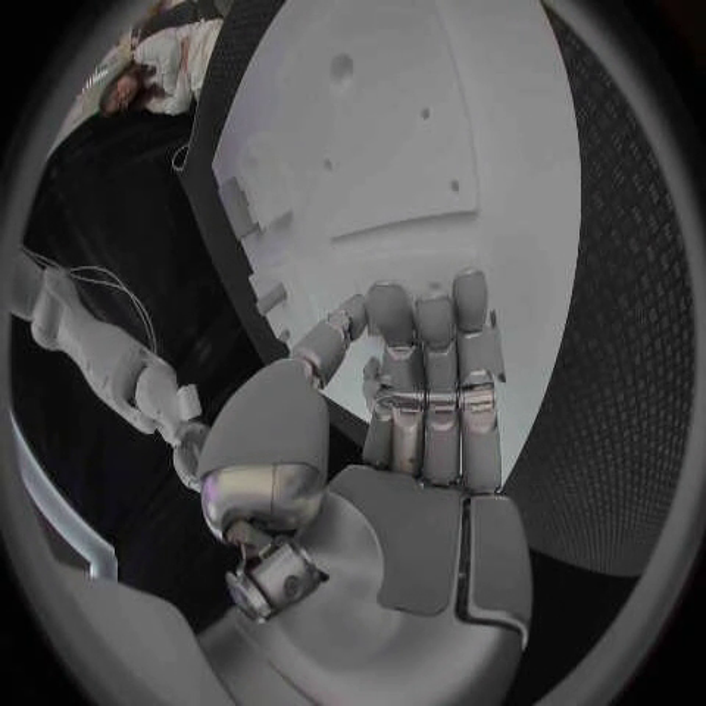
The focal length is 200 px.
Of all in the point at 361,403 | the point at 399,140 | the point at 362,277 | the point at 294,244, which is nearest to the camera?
the point at 399,140

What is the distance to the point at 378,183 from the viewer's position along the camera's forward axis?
98 mm

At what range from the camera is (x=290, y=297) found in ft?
0.756

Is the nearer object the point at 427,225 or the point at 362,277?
the point at 427,225

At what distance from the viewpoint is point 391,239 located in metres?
0.121

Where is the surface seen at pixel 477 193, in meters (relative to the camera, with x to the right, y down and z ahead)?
(0.060, -0.064, 0.077)

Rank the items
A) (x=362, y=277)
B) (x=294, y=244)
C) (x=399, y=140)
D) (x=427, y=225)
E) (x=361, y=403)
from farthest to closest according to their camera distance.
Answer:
(x=361, y=403)
(x=294, y=244)
(x=362, y=277)
(x=427, y=225)
(x=399, y=140)

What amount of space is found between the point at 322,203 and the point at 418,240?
0.243 ft

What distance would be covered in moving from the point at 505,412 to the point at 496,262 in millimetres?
97

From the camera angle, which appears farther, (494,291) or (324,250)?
(324,250)

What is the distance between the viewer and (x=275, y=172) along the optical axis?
0.143m

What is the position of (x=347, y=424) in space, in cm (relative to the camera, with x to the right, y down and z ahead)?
(-1.9, 11.7, 39.7)

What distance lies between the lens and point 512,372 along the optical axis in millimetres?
110

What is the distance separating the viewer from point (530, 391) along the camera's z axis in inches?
4.21

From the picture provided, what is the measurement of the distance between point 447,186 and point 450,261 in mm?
32

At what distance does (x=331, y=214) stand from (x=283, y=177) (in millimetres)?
66

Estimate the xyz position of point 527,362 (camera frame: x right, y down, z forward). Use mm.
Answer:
(108, 5, 100)

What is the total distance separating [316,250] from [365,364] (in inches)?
4.28

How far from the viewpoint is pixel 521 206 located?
64 millimetres

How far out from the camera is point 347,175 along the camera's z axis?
0.349 ft

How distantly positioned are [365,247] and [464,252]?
7.1 centimetres

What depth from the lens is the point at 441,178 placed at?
3.02 inches

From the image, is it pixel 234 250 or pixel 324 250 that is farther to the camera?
pixel 234 250
